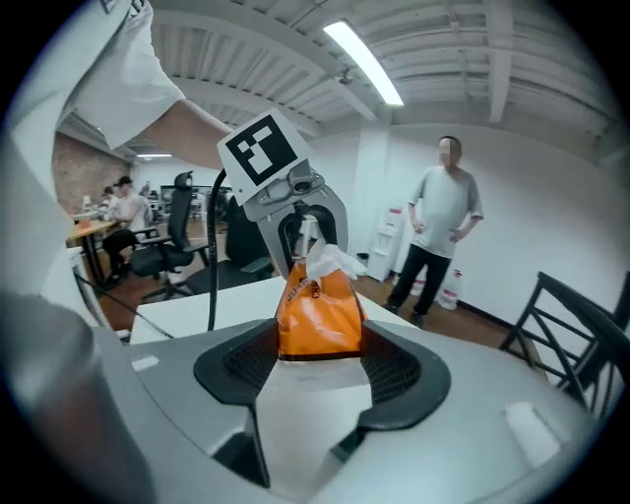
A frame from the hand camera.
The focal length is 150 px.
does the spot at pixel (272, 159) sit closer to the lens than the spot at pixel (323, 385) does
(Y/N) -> Y.
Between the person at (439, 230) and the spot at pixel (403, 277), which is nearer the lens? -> The person at (439, 230).
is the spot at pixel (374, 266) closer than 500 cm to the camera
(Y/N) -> Y.
